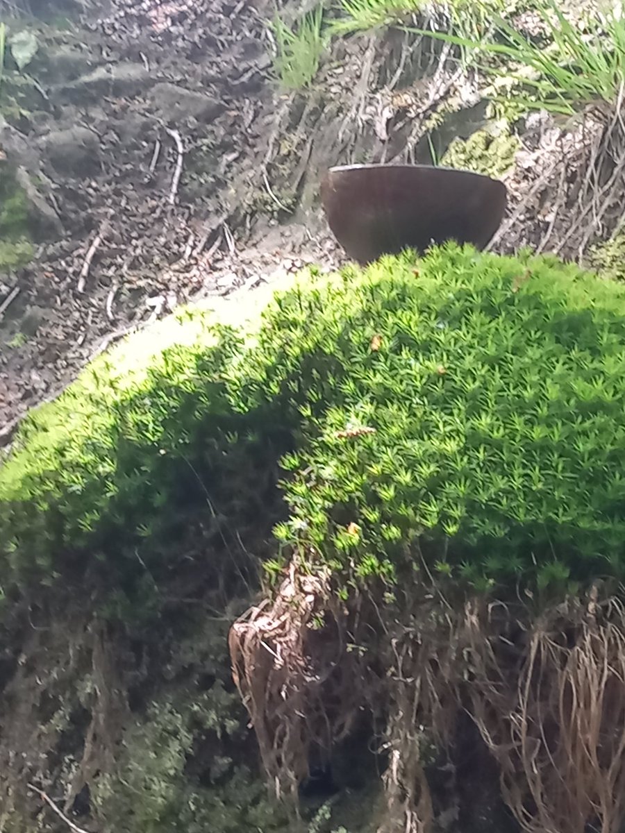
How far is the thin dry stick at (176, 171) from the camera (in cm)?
335.4
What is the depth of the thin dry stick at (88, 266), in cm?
306.2
